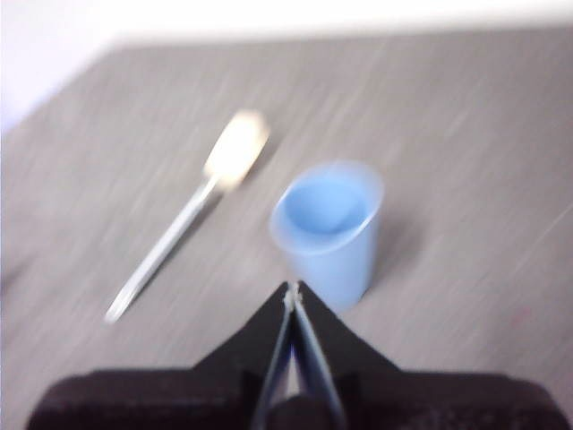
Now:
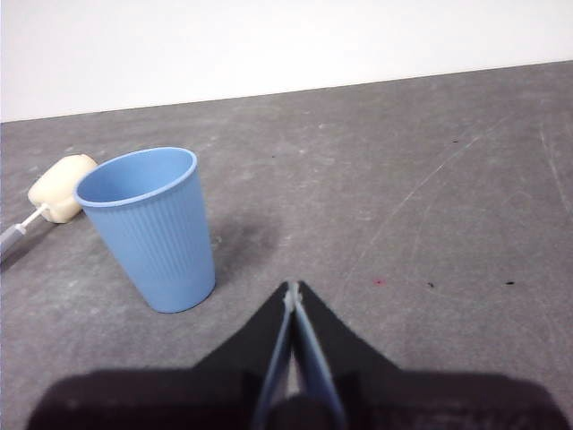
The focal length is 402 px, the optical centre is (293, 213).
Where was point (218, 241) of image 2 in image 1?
hidden
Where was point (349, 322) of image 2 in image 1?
[485, 352]
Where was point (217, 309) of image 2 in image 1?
[367, 310]
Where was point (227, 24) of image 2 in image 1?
out of view
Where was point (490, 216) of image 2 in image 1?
out of view
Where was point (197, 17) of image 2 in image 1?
out of view
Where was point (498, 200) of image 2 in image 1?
out of view
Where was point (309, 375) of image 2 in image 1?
on the gripper
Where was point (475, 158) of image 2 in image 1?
out of view
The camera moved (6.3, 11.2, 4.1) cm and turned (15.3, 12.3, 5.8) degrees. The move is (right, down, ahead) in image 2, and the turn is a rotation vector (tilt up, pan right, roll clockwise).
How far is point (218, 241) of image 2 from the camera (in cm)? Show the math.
Same point in image 1: hidden, so can't triangulate
Estimated depth: about 38.0 cm
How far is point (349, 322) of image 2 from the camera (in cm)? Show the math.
Same point in image 1: (485, 352)
Lens distortion: small
With the camera's turn undone = (485, 352) rotated by (-15.3, -12.3, -5.8) degrees = (423, 451)
Shift in y = 451 - 322 = 129 px
Pixels from centre = 451 - 213 = 238 px
Depth = (focal length * move down - pixels from centre * move ahead) / shift = (402 * 11.2 - 238 * 4.1) / 129 = (4502.4 - 975.8) / 129 = 3526.6 / 129 = 27.3 cm
